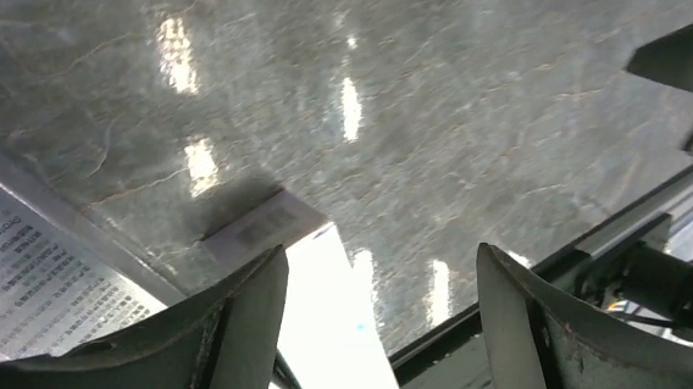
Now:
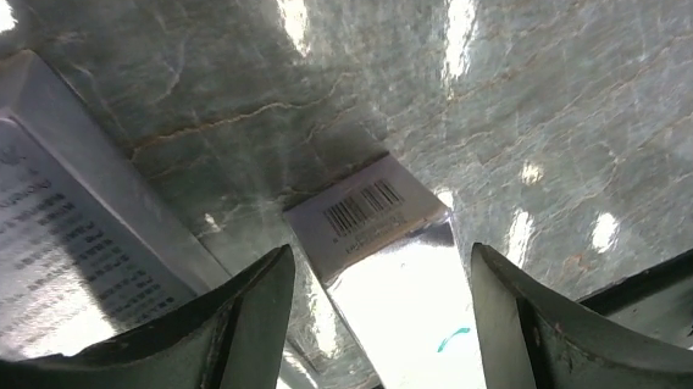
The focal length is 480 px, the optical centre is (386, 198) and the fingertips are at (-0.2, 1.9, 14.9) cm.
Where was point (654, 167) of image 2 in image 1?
[500, 189]
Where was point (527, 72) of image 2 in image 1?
[379, 126]
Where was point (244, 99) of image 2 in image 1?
[159, 167]
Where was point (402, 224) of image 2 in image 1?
[298, 234]
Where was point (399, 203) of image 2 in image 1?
[294, 220]
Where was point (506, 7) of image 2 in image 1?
[353, 81]
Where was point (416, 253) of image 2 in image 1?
[312, 254]
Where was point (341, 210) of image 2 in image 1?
[248, 232]
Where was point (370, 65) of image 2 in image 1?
[255, 132]
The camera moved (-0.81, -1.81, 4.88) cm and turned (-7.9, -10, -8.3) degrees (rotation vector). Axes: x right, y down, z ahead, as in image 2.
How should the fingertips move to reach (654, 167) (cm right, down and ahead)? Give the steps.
Same point in image 1: (500, 189)
Lens distortion: small
With the camera's turn undone = (500, 189) rotated by (7.9, 10, 8.3) degrees = (600, 144)
Parallax in x = 600 - 654 = -54 px
Pixels from centre = 600 - 386 = 214 px
Depth = (focal length × move right - pixels from centre × move ahead) / parallax = (480 × (-0.81) - 214 × 4.88) / (-54) = (-388.8 - 1044.32) / (-54) = -1433.12 / (-54) = 26.5 cm
Right of the camera ≈ 15.0 cm
Down from the camera ≈ -1.7 cm
Offset = (right, down, depth) - fingertips = (15.0, -1.7, 26.5) - (-0.2, 1.9, 14.9) = (15.2, -3.6, 11.6) cm
Between the fingers? no
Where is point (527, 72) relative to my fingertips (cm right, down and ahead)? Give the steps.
Same point in image 1: (379, 126)
Lens distortion: small
With the camera's turn undone = (379, 126) rotated by (7.9, 10, 8.3) degrees = (480, 61)
Parallax in x = 480 - 527 = -47 px
Pixels from centre = 480 - 386 = 94 px
Depth = (focal length × move right - pixels from centre × move ahead) / parallax = (480 × (-0.81) - 94 × 4.88) / (-47) = (-388.8 - 458.72) / (-47) = -847.52 / (-47) = 18.0 cm
Right of the camera = (x - centre x) × depth / focal length = (527 - 386) × 18.0 / 480 = 5.3 cm
Down from the camera = (y - centre y) × depth / focal length = (72 - 198) × 18.0 / 480 = -4.7 cm
Offset = (right, down, depth) - fingertips = (5.3, -4.7, 18.0) - (-0.2, 1.9, 14.9) = (5.5, -6.6, 3.1) cm
Between the fingers? no
